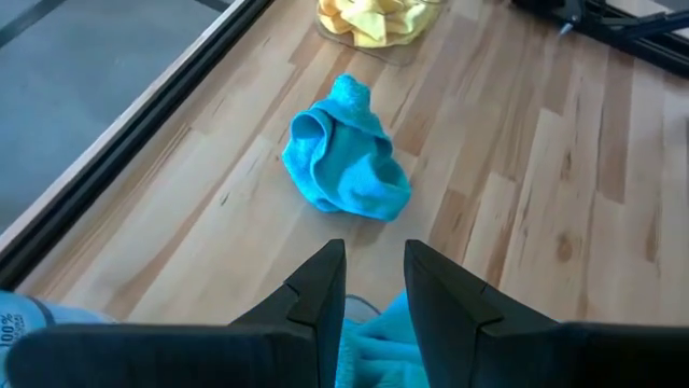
Quick check: width of the blue towel at [342, 167]? Give it in cm.
I'd estimate 11.0 cm.
From this vantage point, how far off is the teal towel at [379, 357]? Give it in cm.
It's roughly 23.6 cm from the lens.
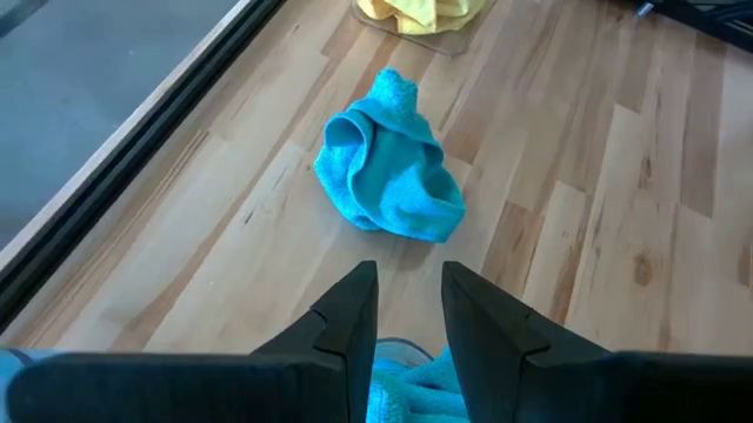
Quick check: width of the teal cloth at [391, 187]? Give it in cm.
I'd estimate 11.0 cm.
From this vantage point, how far off is the teal cloth at [391, 187]? Give it in cm.
It's roughly 31.4 cm from the lens.
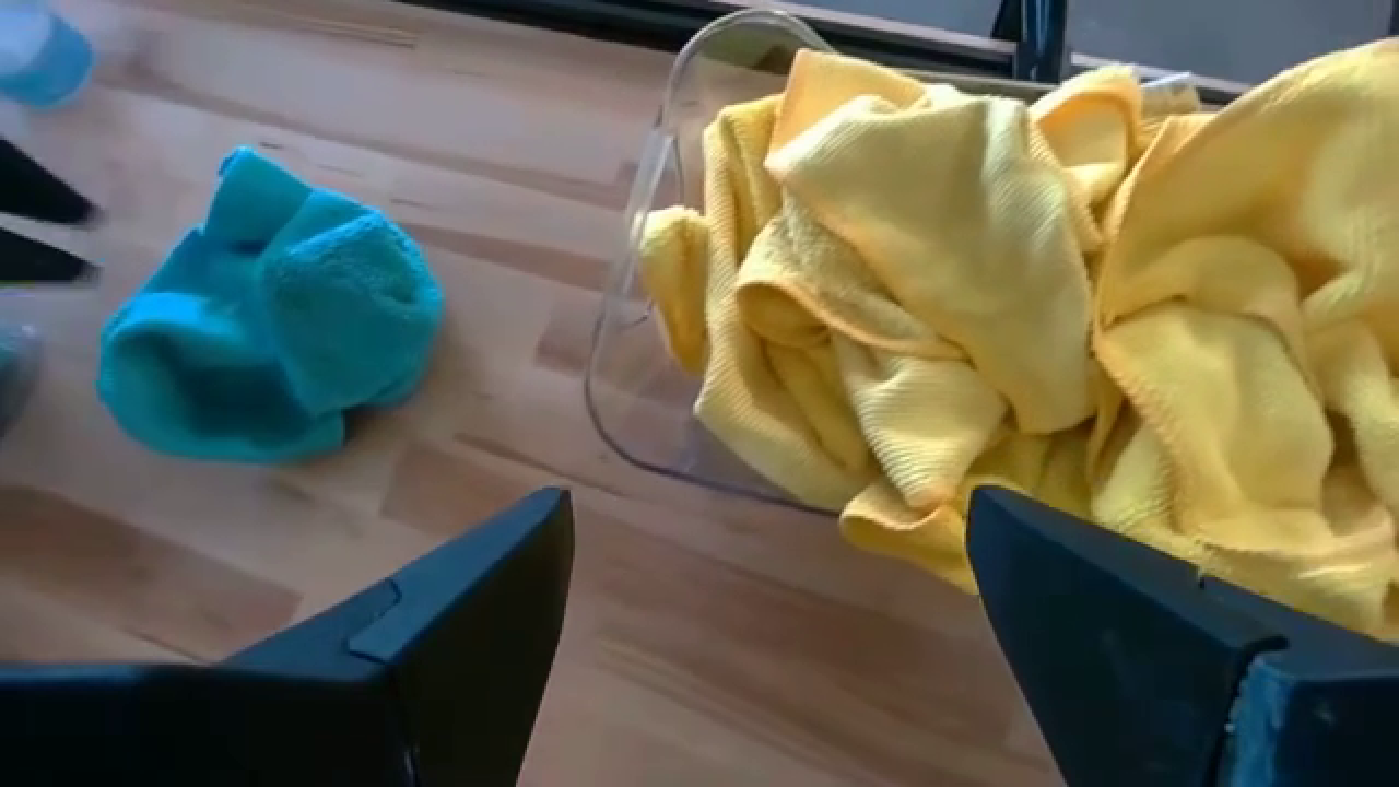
From this vantage point, how far off is the yellow towel? Give it in cm.
It's roughly 19.8 cm from the lens.
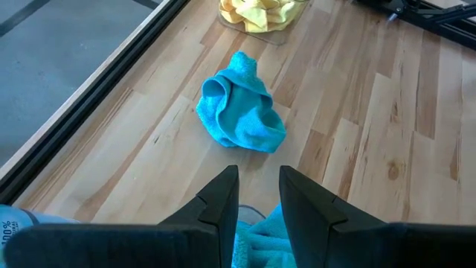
From this vantage point, how far off is the teal cloth at [242, 122]? Give it in cm.
It's roughly 33.3 cm from the lens.
